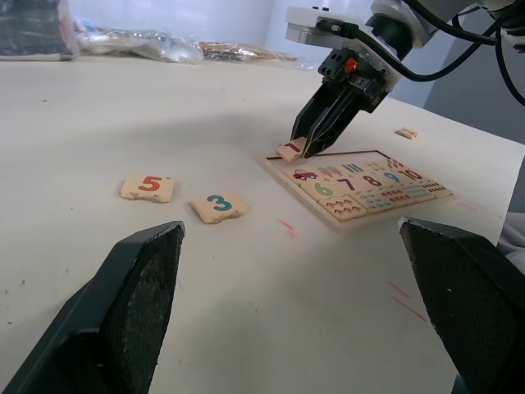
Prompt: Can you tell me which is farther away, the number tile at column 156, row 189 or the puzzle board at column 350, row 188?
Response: The puzzle board is farther.

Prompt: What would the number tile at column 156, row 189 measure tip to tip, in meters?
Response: Best guess, 0.035 meters.

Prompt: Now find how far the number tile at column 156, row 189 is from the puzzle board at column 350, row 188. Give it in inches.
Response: Looks like 7.0 inches.

